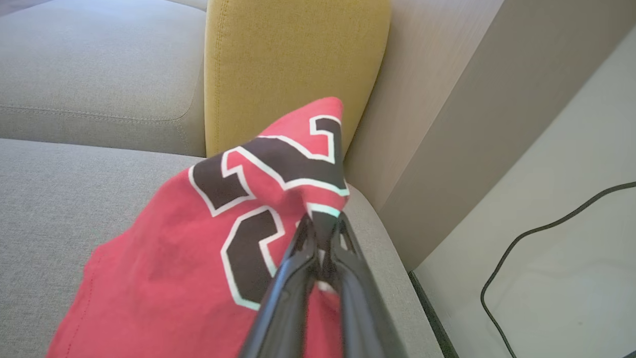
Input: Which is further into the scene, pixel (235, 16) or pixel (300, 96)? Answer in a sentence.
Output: The farther one is pixel (300, 96).
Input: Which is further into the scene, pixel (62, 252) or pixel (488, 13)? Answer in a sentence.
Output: The farther one is pixel (488, 13).
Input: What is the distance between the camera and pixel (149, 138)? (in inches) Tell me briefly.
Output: Approximately 20.1 in.
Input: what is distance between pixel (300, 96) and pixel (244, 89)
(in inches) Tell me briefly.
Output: 3.9 in
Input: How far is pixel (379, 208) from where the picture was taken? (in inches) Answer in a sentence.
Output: It's 19.2 in away.
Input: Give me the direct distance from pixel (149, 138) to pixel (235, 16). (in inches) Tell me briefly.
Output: approx 11.6 in
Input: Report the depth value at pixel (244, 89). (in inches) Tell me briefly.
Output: 17.6 in or so.
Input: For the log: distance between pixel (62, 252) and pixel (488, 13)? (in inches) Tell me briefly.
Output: About 20.3 in, straight-line.
